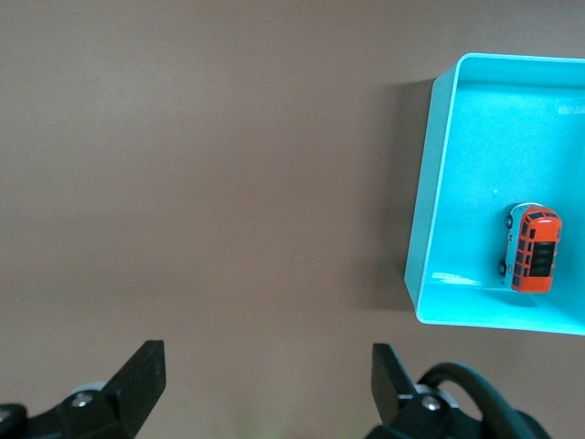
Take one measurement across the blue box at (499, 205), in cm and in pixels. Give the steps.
True size ~ 32.2 cm
Edges: (493, 327), (508, 55)
Apparent size = sqrt((508 - 493)**2 + (327 - 55)**2) = 272 px
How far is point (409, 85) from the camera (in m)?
0.475
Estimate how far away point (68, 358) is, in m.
0.601
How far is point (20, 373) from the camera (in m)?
0.611
